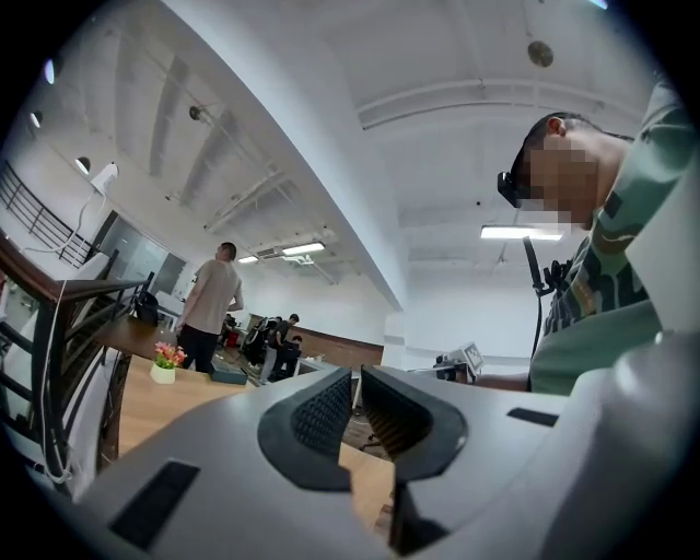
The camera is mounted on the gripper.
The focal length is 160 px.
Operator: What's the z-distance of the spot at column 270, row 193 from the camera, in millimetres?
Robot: Around 2803 mm
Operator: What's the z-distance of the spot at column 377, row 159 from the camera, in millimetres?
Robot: Around 1813 mm
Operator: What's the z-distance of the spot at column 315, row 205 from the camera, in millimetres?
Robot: Around 1216 mm
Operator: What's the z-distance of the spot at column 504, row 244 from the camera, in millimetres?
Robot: Around 2132 mm
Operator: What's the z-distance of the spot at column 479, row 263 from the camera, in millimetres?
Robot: Around 2615 mm
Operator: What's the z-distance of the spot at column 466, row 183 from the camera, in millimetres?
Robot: Around 1795 mm
